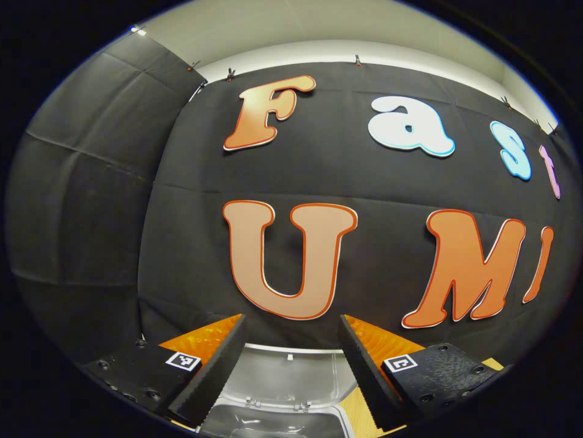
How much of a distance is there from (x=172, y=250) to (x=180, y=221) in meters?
0.109

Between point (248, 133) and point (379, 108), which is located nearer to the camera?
point (379, 108)

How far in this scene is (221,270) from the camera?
1.685ft

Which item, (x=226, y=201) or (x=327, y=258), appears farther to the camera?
(x=226, y=201)

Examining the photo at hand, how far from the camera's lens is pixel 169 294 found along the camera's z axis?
0.496m

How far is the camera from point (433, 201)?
36.2 cm

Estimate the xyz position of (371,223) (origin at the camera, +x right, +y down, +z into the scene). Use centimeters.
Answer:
(17.6, 1.1, 39.9)

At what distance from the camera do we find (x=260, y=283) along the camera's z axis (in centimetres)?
48.0

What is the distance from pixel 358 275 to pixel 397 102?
1.873 ft

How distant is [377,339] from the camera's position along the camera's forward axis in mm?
93

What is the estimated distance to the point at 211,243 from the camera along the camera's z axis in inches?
20.74

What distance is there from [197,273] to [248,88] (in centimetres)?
78.9

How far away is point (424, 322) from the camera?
0.333m

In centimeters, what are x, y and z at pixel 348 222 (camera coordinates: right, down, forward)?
(11.8, 0.8, 39.1)

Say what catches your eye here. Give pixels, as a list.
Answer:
- raised lid [286, 375]

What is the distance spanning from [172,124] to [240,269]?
27.21 inches

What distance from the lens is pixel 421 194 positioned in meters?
0.373
